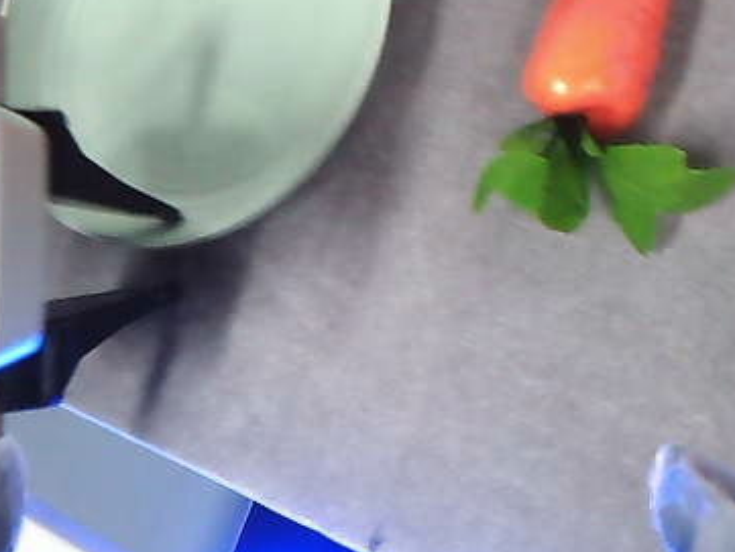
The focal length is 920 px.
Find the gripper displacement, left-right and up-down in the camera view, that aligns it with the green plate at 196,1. Jog 2.7 inches to the left and 1.8 inches up.
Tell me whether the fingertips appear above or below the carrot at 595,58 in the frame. The fingertips appear below the carrot at 595,58 in the frame.
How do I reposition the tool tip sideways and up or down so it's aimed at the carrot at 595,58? Jog 3.3 inches to the right and 1.4 inches up.
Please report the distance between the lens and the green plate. Estimated at 16.8 inches.
